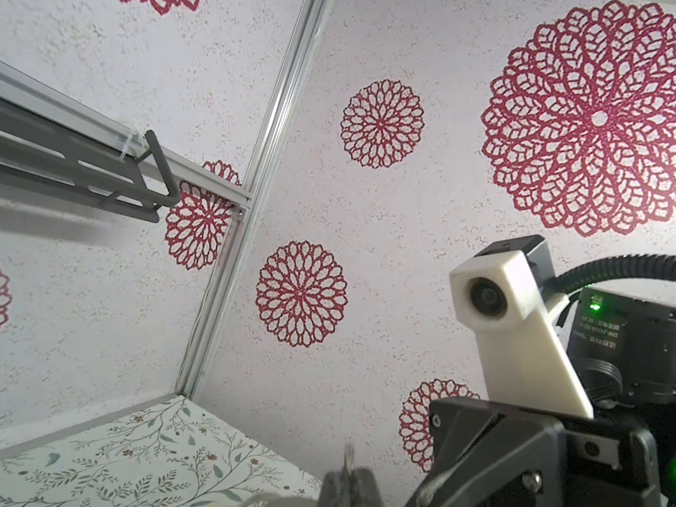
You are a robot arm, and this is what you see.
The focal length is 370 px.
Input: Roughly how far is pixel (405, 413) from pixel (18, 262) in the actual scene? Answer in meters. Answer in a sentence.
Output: It's about 0.632 m.
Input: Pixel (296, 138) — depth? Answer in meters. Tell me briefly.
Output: Estimated at 0.819 m.
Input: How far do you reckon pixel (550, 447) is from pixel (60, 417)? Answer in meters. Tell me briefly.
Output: Close to 0.693 m.
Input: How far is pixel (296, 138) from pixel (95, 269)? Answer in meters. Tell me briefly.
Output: Around 0.447 m.
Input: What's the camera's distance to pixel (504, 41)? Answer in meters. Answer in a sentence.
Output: I'd say 0.706 m.
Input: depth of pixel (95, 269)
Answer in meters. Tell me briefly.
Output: Roughly 0.571 m.
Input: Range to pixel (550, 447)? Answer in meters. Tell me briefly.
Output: Somewhere near 0.153 m.
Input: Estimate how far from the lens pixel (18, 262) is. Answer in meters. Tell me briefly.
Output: Somewhere near 0.473 m.
